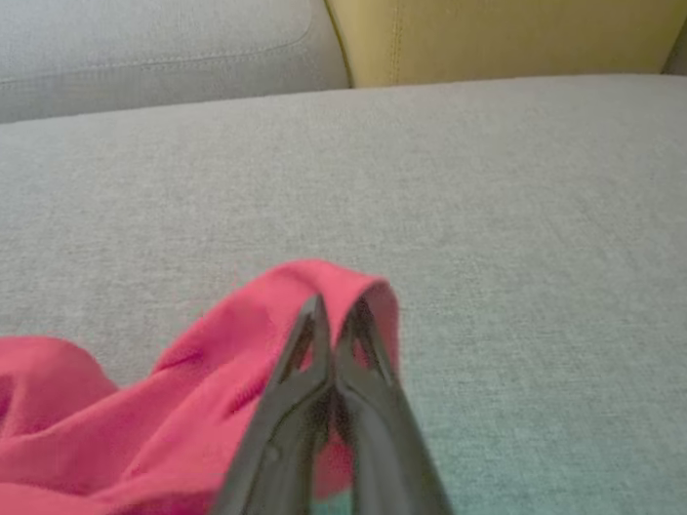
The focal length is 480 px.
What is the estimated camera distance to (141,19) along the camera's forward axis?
0.48 metres

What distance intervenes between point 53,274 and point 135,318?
4.9 cm

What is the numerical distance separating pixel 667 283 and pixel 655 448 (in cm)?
7.5

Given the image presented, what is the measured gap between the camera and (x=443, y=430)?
0.15m

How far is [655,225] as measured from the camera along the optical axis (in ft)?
0.72

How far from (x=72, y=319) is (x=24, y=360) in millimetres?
70

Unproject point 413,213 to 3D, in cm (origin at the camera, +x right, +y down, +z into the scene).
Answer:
(3.2, -2.0, 22.4)

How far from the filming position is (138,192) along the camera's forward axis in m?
0.24

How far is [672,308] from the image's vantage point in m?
0.19

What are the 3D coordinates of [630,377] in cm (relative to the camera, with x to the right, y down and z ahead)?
(9.9, 4.2, 16.6)

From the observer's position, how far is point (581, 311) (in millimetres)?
185

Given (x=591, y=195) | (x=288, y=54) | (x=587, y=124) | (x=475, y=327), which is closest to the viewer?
(x=475, y=327)

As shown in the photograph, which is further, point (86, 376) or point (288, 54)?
point (288, 54)

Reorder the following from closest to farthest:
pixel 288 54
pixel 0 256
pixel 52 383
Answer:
pixel 52 383 → pixel 0 256 → pixel 288 54

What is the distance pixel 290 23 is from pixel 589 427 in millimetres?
476

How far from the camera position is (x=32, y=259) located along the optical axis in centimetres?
20.6

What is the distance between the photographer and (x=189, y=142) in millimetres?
278

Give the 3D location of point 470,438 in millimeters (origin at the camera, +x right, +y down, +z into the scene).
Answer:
(40, 57, 151)

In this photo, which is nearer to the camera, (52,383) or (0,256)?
(52,383)

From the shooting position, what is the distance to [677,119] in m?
0.30

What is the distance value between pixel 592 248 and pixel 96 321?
206 mm

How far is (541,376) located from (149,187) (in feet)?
0.65

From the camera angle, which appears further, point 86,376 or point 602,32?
point 602,32
